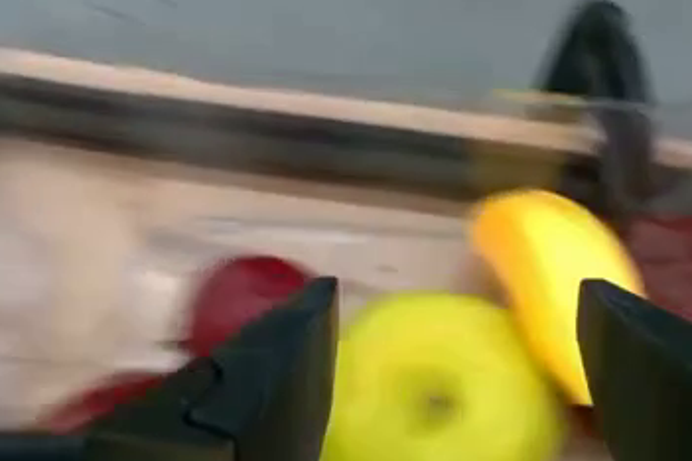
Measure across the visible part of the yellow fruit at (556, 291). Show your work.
Actual span ≈ 3.8 cm
Edge pixels: (512, 316), (627, 252)
Apparent span = sqrt((627 - 512)^2 + (316 - 252)^2) = 132 px
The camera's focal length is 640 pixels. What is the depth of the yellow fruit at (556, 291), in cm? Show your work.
Depth = focal length * actual span / apparent span = 640 * 3.8 / 132 = 18.4 cm
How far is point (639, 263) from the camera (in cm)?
19.7
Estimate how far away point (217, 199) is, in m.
0.264
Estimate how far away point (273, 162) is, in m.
0.270
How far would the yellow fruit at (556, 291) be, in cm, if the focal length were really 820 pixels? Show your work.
Depth = focal length * actual span / apparent span = 820 * 3.8 / 132 = 23.6 cm
